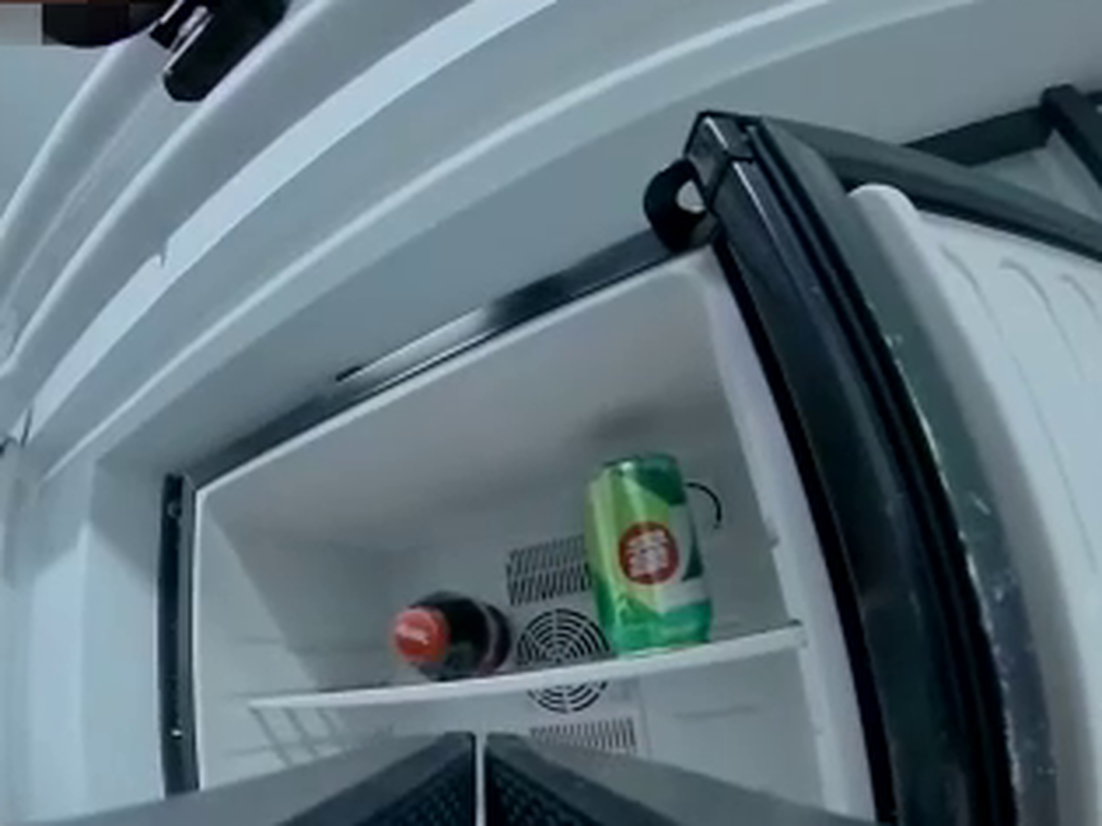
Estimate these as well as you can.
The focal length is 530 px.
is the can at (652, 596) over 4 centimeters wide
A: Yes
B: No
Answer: A
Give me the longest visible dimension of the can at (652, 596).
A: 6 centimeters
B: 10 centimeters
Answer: B
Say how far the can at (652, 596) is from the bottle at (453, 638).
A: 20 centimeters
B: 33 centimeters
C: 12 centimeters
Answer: C
